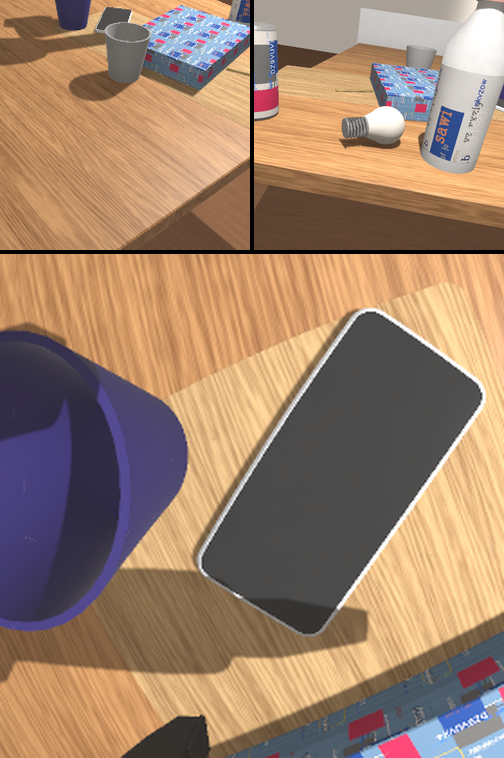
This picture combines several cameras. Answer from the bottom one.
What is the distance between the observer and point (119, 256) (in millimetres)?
209

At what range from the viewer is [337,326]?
19.9 centimetres

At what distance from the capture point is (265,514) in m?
0.210

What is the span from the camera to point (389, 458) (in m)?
0.197

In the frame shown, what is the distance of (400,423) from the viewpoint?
7.63 inches

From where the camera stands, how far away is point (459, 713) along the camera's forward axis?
17.7 centimetres

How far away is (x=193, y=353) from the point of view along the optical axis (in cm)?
21.2

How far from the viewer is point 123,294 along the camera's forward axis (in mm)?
212

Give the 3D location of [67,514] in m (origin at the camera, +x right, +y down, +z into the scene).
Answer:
(-0.085, 0.002, 0.210)

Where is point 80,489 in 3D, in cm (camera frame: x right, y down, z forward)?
(-8.5, -1.0, 22.7)

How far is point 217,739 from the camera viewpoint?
9.69 inches
